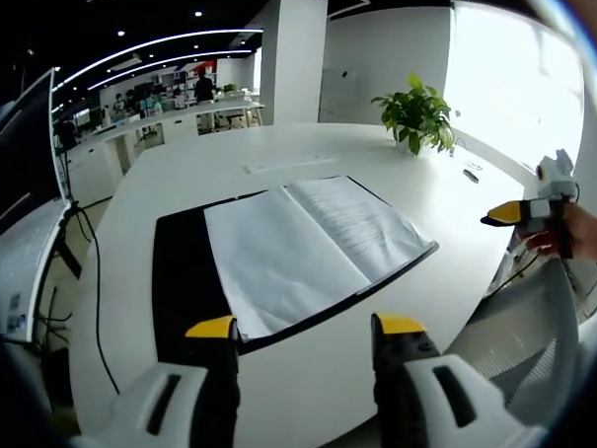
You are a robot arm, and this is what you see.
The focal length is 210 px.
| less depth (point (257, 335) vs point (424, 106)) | point (257, 335) |
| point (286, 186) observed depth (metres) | 0.471 |
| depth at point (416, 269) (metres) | 0.301 |
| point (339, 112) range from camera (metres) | 3.174 |
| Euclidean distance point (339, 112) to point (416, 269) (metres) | 3.543 |
